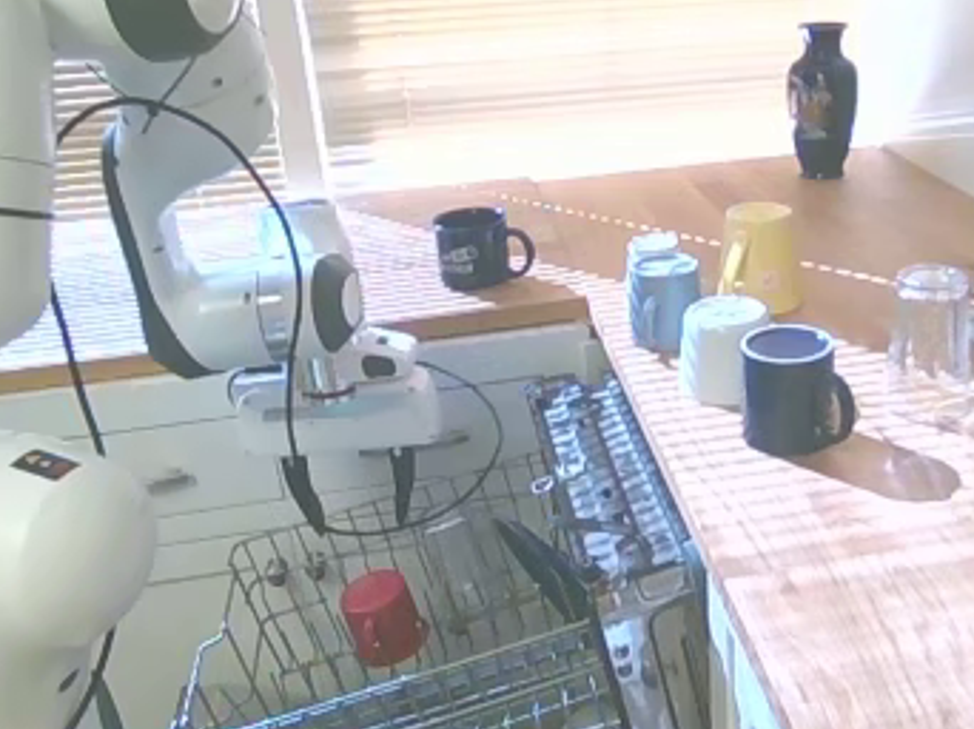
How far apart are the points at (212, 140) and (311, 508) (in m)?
0.476
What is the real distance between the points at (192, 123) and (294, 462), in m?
0.450
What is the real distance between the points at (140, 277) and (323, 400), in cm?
23.2
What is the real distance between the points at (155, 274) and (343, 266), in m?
0.156
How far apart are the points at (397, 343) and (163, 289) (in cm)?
24.1
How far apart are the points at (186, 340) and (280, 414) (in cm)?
18.0
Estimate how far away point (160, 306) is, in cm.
93.3
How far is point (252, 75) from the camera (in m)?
0.788
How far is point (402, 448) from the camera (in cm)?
112.7
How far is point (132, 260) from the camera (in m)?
0.896
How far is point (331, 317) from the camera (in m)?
0.964
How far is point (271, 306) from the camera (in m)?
0.948
